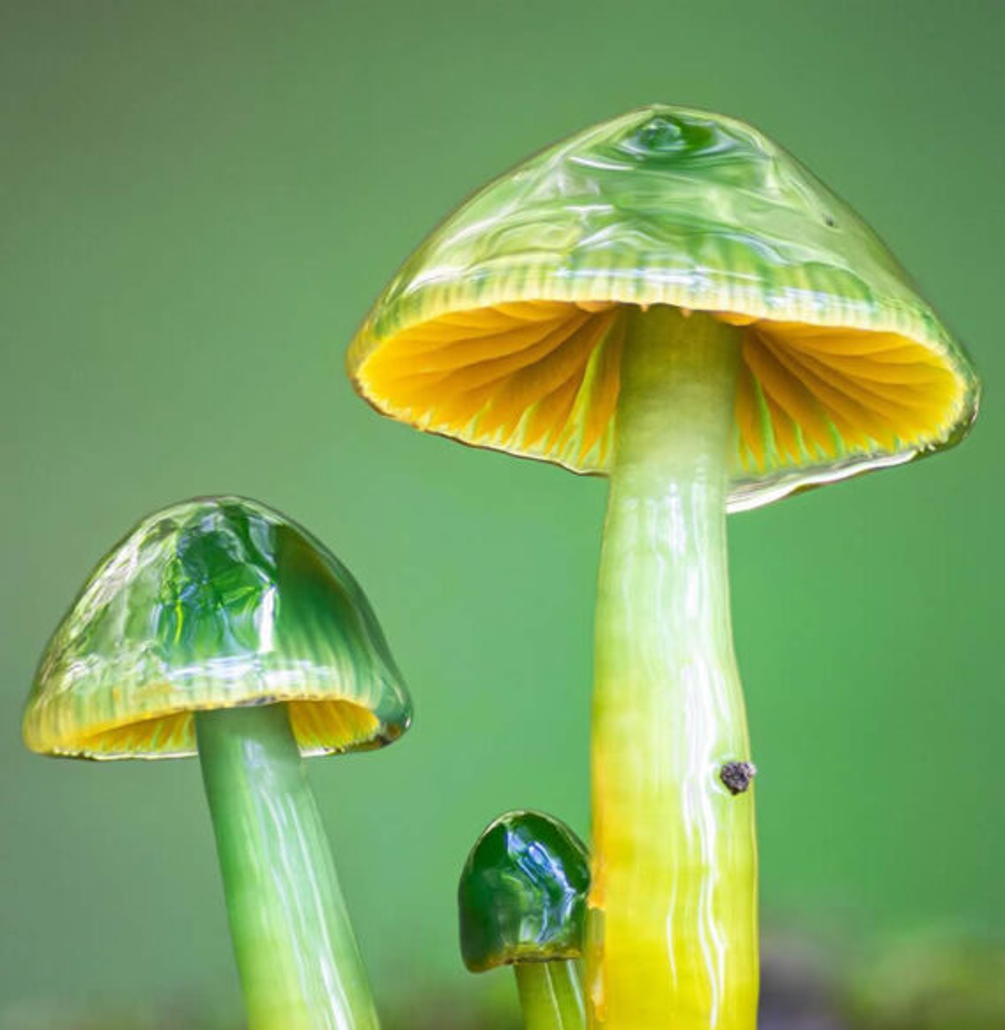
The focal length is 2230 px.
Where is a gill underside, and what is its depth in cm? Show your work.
Position in the image: (581, 386)
Edge pixels: (358, 370), (958, 402)
Apparent span = sqrt((958 - 358)^2 + (402 - 370)^2) = 601 px
Actual span: about 2.6 cm
Depth = focal length * actual span / apparent span = 2230 * 2.6 / 601 = 9.6 cm
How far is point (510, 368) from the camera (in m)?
0.10
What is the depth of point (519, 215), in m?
0.08
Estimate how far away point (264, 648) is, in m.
0.09
